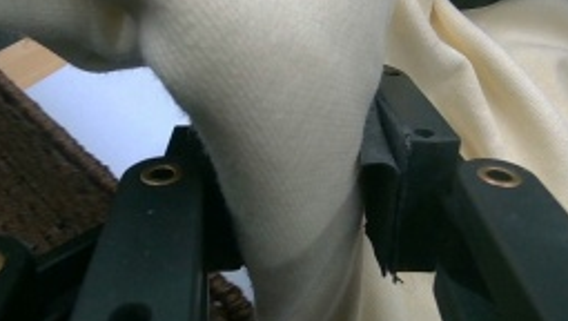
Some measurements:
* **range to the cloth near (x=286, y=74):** 6.5 cm
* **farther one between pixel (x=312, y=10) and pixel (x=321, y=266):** pixel (x=321, y=266)
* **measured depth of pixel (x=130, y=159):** 34.5 cm
